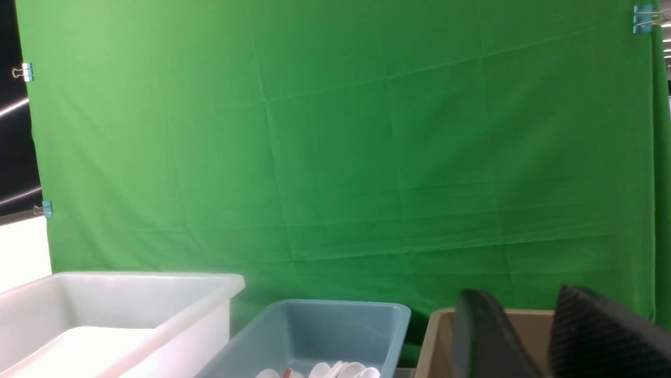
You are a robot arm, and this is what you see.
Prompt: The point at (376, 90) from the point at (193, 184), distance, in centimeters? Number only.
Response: 34.9

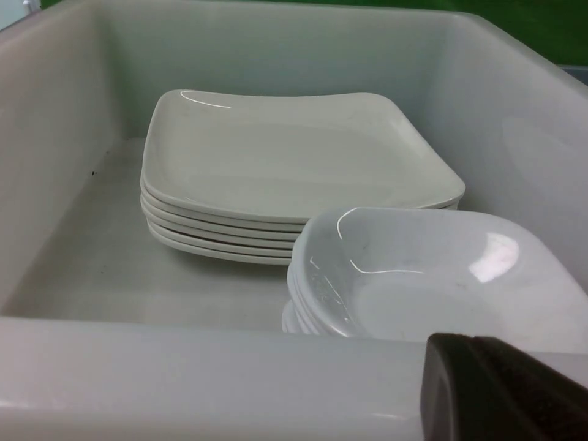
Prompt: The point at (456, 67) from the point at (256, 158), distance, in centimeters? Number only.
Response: 22.0

